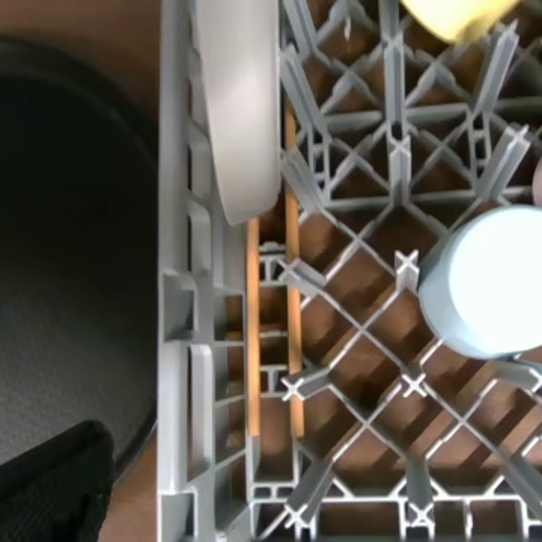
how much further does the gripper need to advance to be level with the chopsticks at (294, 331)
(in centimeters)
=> 18.0 centimeters.
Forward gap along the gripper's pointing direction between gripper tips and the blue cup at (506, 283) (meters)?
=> 0.102 meters or so.
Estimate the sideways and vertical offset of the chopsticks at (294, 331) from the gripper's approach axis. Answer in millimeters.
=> You'd move 31 millimeters left and 85 millimeters down.
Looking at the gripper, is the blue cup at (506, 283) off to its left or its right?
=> From what I can see, right.
